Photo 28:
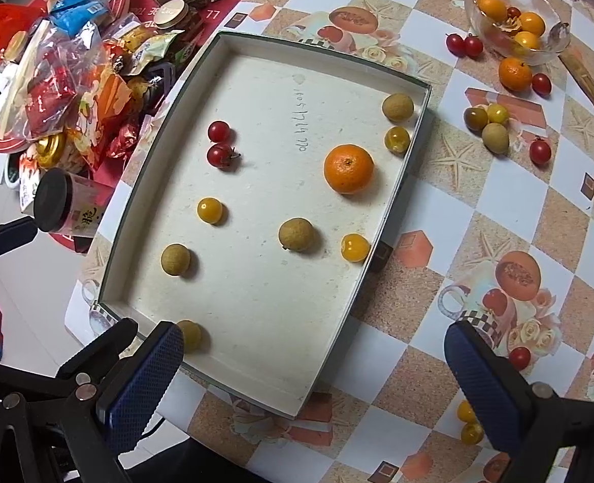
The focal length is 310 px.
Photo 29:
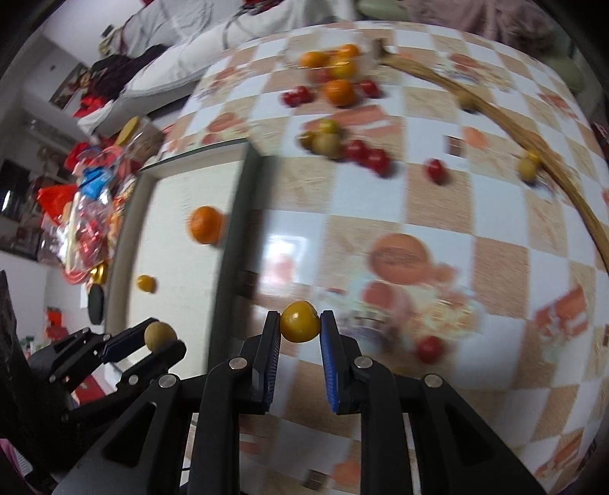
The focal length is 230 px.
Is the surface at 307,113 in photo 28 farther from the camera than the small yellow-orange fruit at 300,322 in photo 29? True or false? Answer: true
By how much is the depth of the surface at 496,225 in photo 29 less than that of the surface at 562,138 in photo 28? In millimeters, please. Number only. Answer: 71
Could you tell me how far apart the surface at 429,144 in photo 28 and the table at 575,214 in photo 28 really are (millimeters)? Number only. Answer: 171
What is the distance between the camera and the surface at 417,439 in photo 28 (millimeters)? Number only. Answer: 229
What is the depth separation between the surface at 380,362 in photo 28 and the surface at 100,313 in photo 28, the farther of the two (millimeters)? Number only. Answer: 43
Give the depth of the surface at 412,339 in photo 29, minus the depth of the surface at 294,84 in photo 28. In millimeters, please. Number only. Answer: -107
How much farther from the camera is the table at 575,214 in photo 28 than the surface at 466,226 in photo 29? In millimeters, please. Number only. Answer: 54
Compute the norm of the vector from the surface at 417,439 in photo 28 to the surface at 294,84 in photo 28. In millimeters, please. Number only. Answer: 349
